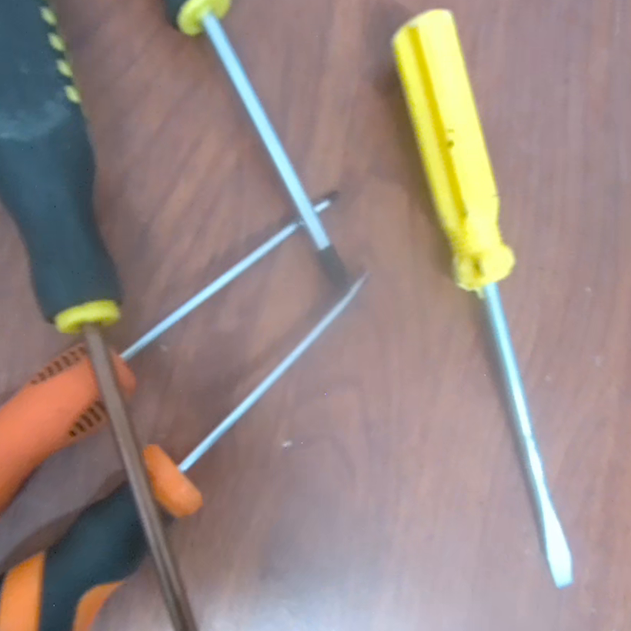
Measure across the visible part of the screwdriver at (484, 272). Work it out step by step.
Actual size ≈ 16.1 cm
Opposite edges: (418, 15), (565, 586)
Size in pixels = √((565 − 418)² + (586 − 15)²) = 590 px
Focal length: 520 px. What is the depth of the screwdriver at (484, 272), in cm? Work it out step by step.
Distance from the camera = focal length × actual size / size in pixels = 520 × 16.1 / 590 = 14.2 cm
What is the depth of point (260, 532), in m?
0.14
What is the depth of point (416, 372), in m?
0.15
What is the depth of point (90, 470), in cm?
13.3
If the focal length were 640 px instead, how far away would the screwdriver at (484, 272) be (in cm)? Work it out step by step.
Distance from the camera = focal length × actual size / size in pixels = 640 × 16.1 / 590 = 17.5 cm
